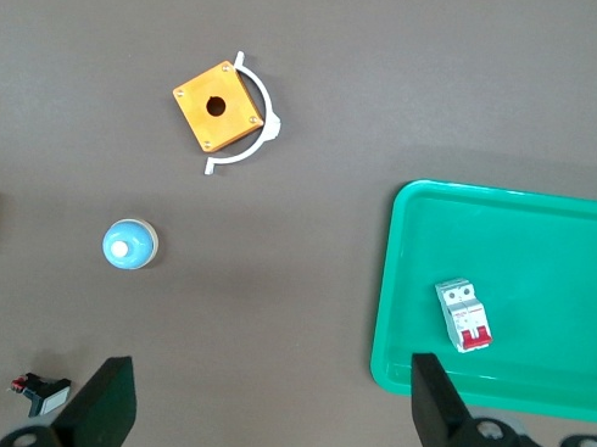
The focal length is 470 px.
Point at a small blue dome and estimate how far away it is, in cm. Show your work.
Location: (132, 238)
Edges: (102, 244), (156, 244)
Apparent size = 156 - 102 = 54 px
Physical size: about 6.1 cm
Depth = focal length * physical size / apparent size = 470 * 6.1 / 54 = 53.1 cm
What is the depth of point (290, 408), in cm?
60.4
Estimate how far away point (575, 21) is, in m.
0.55
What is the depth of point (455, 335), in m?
0.53
